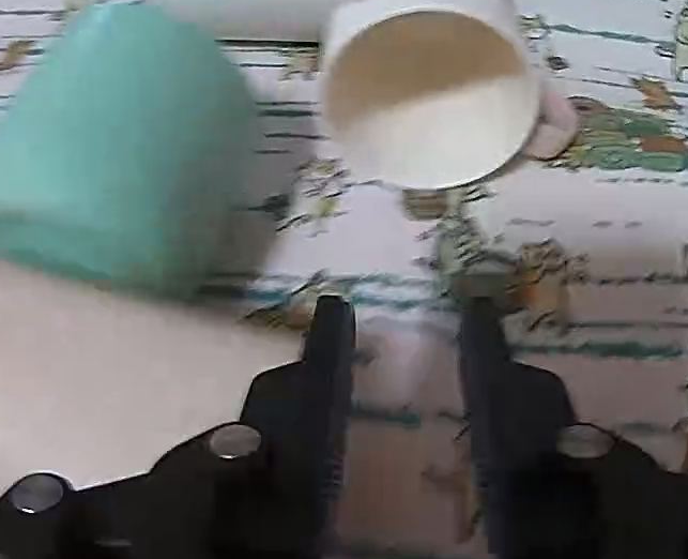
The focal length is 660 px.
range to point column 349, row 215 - 26 cm
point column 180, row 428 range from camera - 13 cm
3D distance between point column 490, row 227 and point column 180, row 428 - 16 cm
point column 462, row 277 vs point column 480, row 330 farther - point column 462, row 277
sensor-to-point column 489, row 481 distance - 8 cm
